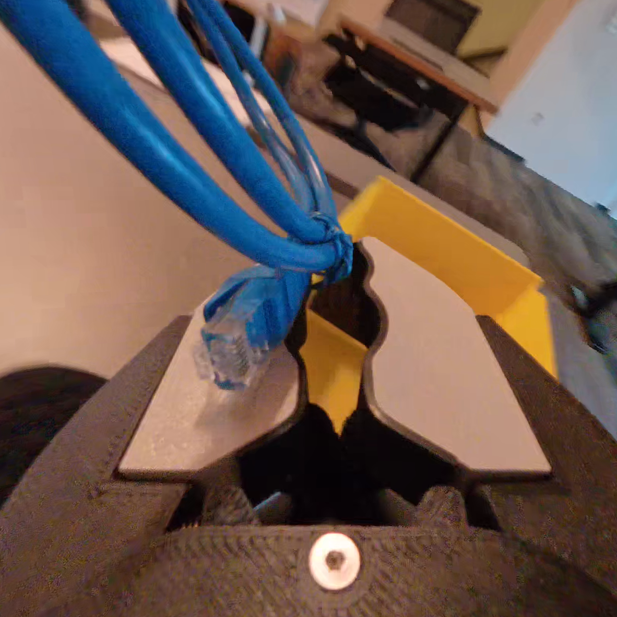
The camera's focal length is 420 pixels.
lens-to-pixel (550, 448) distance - 6.7 cm
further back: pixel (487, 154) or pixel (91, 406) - pixel (487, 154)
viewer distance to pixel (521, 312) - 43.1 cm
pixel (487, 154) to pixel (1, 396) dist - 456.3 cm
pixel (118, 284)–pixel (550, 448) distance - 34.1 cm
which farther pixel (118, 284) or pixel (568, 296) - pixel (568, 296)
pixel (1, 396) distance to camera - 24.7 cm
